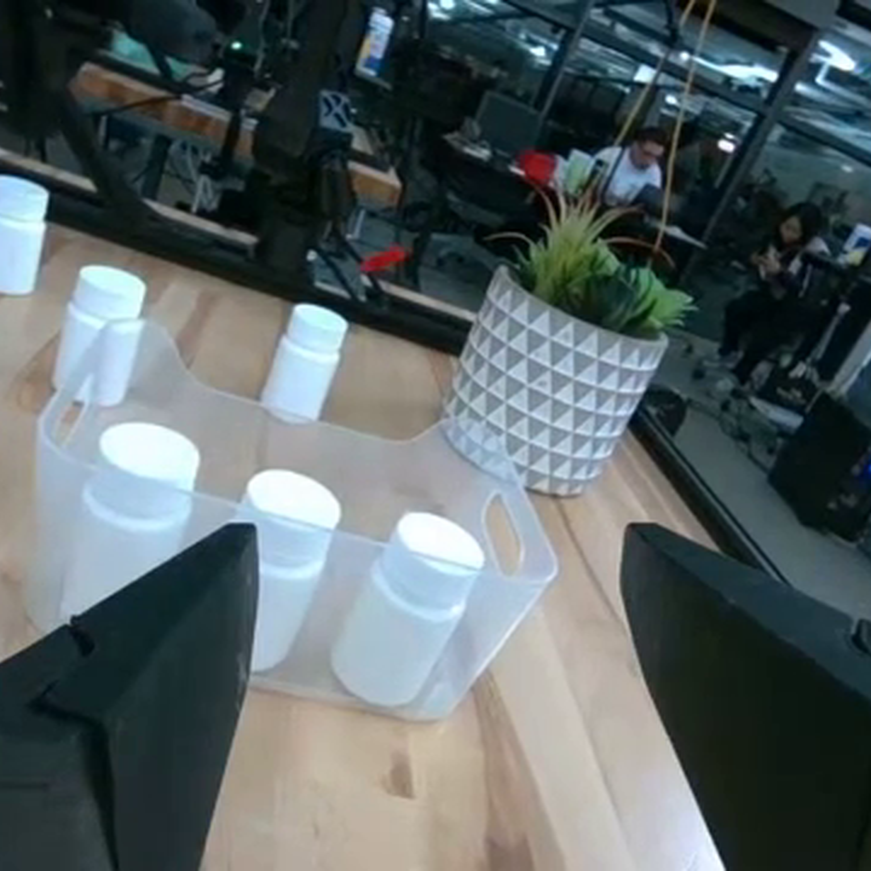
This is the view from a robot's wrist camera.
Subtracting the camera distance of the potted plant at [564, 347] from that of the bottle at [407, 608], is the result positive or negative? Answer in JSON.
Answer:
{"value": "negative"}
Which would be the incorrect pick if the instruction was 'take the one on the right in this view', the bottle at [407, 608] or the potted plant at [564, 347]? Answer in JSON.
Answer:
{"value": "the bottle"}
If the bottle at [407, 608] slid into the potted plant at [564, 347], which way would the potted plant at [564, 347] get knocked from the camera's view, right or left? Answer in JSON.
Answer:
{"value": "right"}
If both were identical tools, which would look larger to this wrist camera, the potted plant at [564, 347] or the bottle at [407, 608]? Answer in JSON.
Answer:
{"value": "the bottle"}
